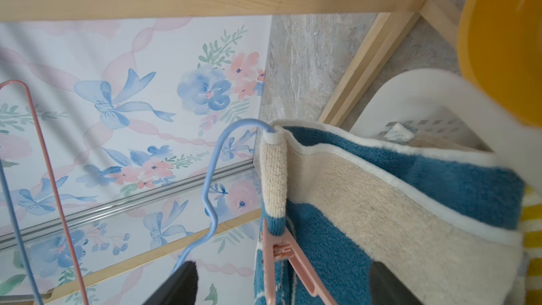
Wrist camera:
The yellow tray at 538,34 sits 0.20m from the gripper's fingertips.
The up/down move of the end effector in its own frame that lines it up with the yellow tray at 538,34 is 0.08m up.
